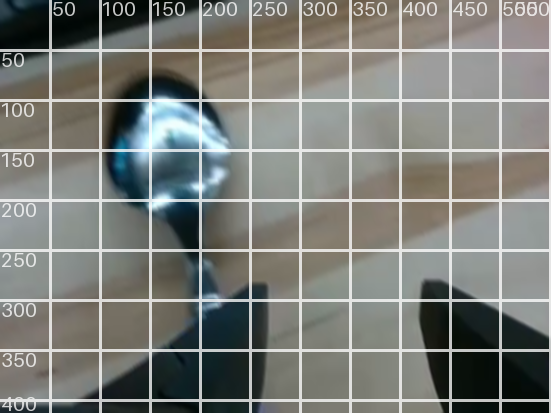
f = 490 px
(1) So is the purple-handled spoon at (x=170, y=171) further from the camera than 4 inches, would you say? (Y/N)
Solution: Y
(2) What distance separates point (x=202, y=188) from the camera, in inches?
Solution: 5.6
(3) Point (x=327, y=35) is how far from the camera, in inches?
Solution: 6.4
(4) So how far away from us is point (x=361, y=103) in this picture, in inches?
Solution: 6.2
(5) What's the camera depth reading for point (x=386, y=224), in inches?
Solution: 5.8
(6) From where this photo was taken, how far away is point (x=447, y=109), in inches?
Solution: 6.2
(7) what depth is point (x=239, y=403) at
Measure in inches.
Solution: 3.0
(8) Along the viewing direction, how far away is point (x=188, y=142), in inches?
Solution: 5.7
